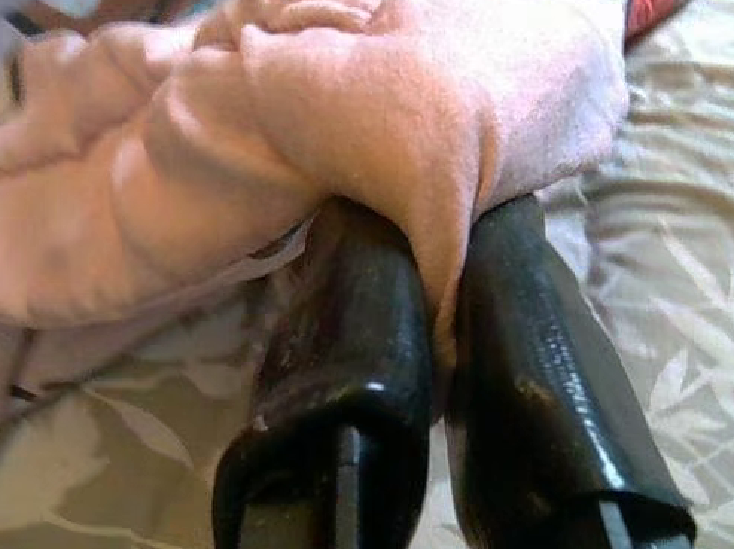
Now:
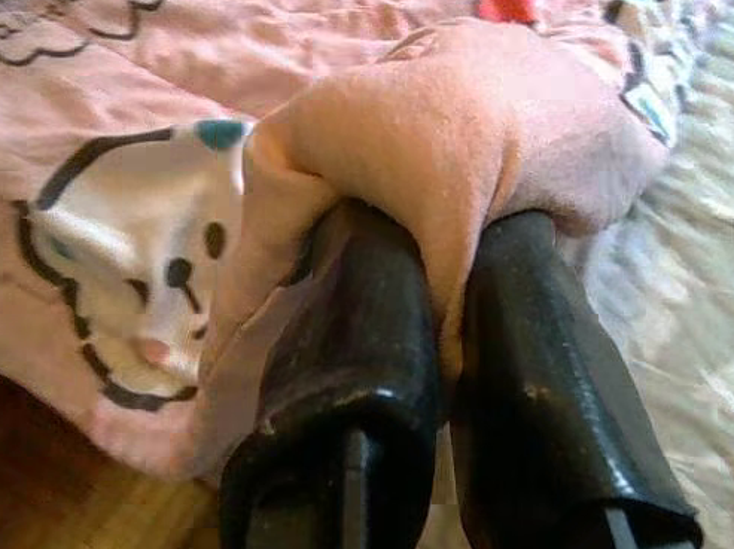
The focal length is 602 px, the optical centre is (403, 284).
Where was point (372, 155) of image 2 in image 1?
moved
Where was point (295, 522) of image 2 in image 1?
on the gripper
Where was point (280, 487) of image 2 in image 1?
on the gripper
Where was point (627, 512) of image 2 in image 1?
on the gripper
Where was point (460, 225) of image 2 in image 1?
moved
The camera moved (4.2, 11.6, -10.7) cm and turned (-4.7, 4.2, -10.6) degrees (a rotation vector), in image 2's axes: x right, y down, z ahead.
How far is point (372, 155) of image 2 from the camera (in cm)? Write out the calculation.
Same point in image 1: it moved, so can't triangulate
Estimated depth ≈ 7.1 cm
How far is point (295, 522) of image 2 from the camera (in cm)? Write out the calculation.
Same point in image 1: it moves with the camera, so can't triangulate
Estimated depth ≈ 7.4 cm
